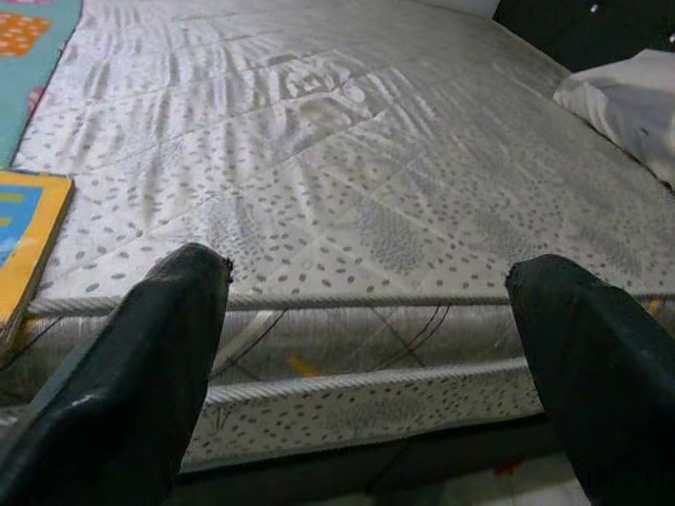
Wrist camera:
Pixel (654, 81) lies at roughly 83.3 centimetres from the camera.
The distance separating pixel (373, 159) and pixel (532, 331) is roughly 45.2 centimetres.
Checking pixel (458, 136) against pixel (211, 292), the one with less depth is pixel (211, 292).
